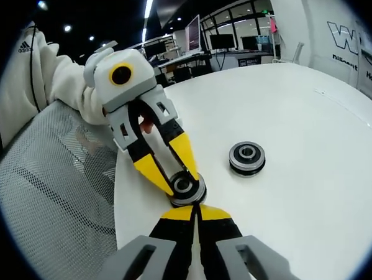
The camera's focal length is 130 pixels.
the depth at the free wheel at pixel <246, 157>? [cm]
12.5
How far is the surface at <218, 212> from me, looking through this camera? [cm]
8.6
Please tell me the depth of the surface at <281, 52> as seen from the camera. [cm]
149.2
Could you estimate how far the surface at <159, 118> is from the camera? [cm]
14.1
